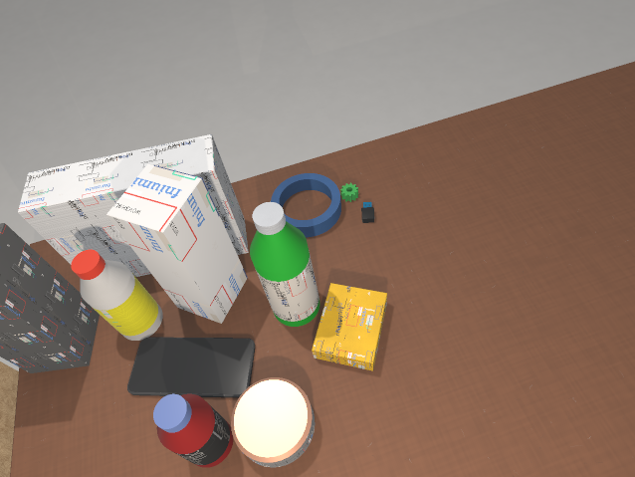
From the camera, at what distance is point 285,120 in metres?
1.765

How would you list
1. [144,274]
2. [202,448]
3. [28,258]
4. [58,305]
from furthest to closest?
1. [144,274]
2. [58,305]
3. [28,258]
4. [202,448]

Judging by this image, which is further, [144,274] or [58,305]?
[144,274]

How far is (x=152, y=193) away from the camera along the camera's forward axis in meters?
0.454

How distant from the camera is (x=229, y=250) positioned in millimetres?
551

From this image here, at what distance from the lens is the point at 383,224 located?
646mm

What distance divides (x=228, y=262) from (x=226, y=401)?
0.524 ft

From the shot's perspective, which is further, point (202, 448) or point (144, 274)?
point (144, 274)

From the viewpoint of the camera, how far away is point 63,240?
0.554m

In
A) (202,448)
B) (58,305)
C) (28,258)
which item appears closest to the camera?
(202,448)

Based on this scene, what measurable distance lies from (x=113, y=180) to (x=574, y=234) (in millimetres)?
573

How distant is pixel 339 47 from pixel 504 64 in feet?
2.231

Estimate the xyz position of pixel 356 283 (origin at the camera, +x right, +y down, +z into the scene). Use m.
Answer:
(0.051, 0.058, 0.596)

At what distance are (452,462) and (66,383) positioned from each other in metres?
0.452

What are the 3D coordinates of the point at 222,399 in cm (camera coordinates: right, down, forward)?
(-10.8, 18.4, 52.8)

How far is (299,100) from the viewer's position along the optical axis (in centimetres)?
182.9

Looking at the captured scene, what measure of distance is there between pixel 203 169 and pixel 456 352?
1.156 ft

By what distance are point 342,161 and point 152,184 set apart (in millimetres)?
340

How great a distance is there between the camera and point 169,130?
1.805 metres

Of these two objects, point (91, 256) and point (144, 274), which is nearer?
point (91, 256)

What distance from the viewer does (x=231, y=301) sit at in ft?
1.942

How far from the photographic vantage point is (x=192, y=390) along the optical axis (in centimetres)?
52.9

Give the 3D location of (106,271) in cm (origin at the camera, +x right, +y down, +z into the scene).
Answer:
(-22.6, 3.5, 49.8)
